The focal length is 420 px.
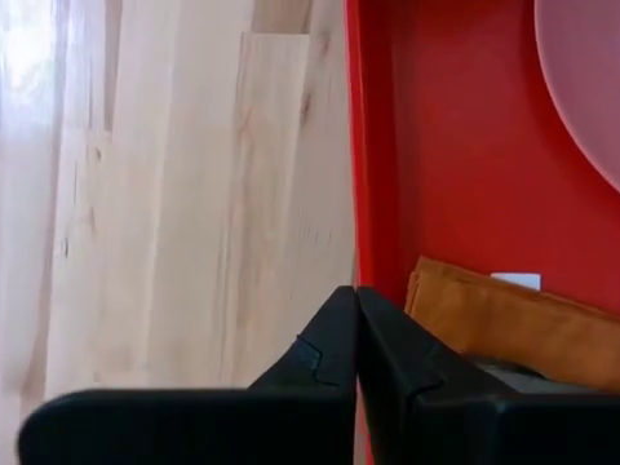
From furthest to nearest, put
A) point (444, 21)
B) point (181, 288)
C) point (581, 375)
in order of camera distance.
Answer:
point (181, 288) > point (444, 21) > point (581, 375)

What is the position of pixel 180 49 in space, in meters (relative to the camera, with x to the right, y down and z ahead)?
(-0.083, -0.118, 0.272)

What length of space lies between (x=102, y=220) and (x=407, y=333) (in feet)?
0.900

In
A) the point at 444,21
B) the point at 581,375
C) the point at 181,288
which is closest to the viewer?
the point at 581,375

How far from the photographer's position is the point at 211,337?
0.276m

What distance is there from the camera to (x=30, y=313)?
0.319 meters

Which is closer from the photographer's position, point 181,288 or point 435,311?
point 435,311

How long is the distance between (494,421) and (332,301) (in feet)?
0.187

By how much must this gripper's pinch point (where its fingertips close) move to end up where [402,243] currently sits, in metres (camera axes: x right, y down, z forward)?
(0.036, -0.014, 0.112)

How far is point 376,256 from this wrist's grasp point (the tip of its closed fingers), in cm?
10.6

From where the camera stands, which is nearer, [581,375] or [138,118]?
[581,375]

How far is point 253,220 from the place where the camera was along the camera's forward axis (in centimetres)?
26.3

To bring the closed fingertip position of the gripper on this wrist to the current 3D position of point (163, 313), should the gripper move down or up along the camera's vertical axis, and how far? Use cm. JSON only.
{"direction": "down", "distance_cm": 3.5}

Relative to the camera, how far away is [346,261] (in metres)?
0.246

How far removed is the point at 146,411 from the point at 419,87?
21.9 centimetres

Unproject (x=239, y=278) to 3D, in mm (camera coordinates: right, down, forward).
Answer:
(-45, 29, 268)

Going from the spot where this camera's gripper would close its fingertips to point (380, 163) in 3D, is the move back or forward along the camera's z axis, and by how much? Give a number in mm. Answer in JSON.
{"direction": "forward", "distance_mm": 109}

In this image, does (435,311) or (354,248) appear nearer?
(435,311)

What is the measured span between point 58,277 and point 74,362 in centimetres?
6.4

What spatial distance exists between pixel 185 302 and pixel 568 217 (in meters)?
0.231

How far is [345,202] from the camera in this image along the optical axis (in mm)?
245

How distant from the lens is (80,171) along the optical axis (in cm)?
29.9

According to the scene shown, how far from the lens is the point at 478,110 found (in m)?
0.211

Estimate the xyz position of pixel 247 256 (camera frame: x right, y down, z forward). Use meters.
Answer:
(-0.039, 0.015, 0.265)

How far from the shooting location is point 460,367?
6.4 cm

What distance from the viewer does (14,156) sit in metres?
0.315

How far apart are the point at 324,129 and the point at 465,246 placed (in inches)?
4.08
